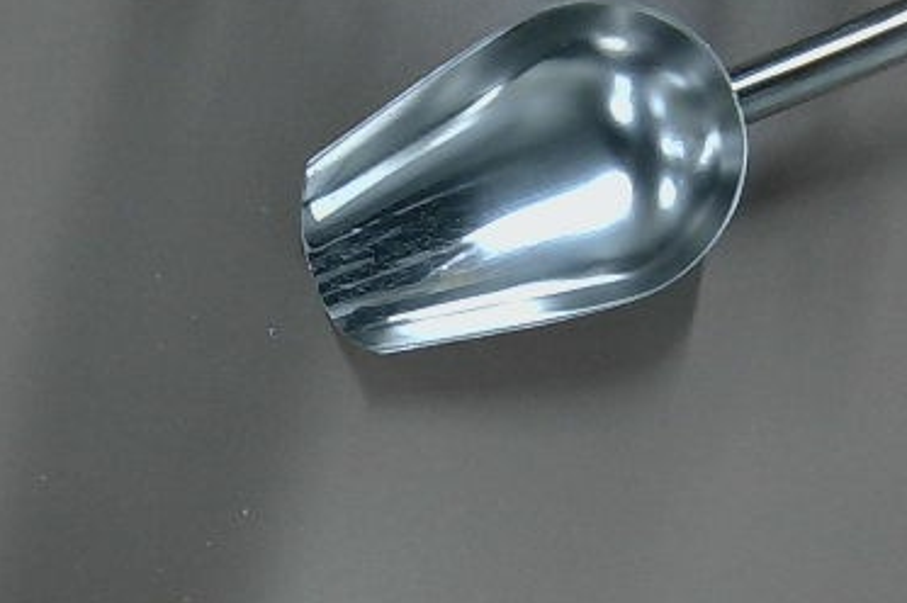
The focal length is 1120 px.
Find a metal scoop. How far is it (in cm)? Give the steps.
Location: (533, 176)
Opposite edges: (634, 5), (708, 252)
Size in pixels = √((708 - 634)² + (252 - 5)²) = 258 px
Physical size ≈ 8.1 cm
Distance from the camera = focal length × physical size / size in pixels = 1120 × 8.1 / 258 = 35.2 cm
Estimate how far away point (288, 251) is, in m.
0.392
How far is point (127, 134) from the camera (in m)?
0.395
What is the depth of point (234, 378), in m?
0.390
